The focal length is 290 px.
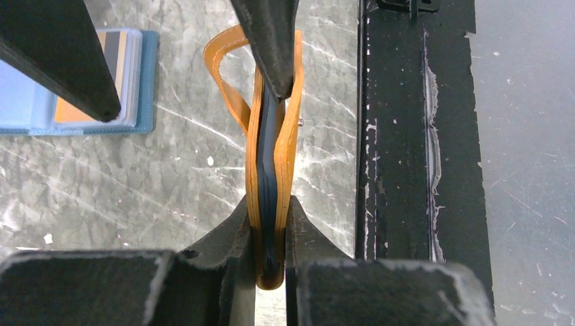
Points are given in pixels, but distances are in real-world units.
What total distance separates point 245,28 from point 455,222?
264mm

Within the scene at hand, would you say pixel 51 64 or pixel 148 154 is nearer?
pixel 51 64

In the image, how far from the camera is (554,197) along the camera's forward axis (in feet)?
0.933

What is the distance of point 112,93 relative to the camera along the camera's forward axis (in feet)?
0.450

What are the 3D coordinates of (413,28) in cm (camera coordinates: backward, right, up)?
(-31.1, 13.6, 14.6)

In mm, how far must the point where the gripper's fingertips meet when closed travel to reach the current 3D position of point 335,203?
127

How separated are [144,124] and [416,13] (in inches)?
11.82

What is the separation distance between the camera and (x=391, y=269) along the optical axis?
0.107ft

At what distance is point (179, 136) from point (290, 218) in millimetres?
191

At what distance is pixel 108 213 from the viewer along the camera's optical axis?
24.3 centimetres

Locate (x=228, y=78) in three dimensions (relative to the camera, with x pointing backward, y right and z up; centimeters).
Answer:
(-28.1, -5.6, 8.3)

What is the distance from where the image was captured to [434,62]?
0.993 feet

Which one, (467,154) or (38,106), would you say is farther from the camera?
(467,154)

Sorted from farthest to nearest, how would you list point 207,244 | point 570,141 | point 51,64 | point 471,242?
point 570,141 → point 471,242 → point 51,64 → point 207,244

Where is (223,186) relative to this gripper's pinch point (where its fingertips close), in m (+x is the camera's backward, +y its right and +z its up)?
(-0.108, -0.050, -0.002)

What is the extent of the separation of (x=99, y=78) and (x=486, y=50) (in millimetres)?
364

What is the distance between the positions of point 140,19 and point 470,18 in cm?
35.1

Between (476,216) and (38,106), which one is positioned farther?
(476,216)

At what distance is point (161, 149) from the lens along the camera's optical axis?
25.9 cm

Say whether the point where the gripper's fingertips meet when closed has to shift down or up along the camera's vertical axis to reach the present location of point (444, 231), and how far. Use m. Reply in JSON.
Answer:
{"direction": "down", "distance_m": 0.043}

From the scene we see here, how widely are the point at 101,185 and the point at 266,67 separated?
22.0 cm

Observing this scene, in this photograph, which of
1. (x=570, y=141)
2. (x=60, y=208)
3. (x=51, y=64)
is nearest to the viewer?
(x=51, y=64)

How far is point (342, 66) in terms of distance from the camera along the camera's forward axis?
0.296 meters

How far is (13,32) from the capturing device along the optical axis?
99mm

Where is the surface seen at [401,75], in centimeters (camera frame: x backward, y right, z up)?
(-29.9, 11.7, 9.2)

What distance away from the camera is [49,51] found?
0.361 ft

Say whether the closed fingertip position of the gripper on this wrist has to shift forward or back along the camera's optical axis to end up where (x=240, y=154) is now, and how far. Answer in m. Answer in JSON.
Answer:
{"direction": "forward", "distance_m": 0.116}
